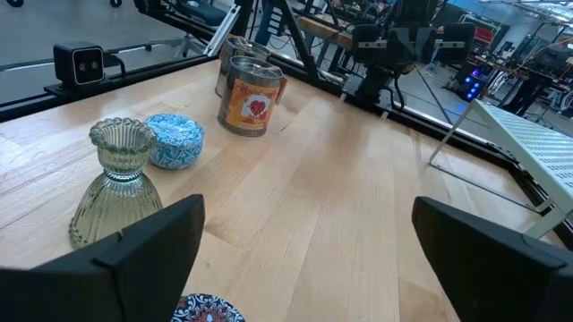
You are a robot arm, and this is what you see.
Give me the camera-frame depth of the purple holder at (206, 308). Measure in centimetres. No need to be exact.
Close to 16 cm.
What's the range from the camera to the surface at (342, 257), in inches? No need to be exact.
That's 11 in.
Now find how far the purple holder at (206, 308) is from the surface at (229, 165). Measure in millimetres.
It comes to 199 mm.
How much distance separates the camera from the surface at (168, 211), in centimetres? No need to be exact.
9 cm from the camera.
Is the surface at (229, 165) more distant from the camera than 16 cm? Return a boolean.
true
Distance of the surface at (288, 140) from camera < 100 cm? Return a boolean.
true
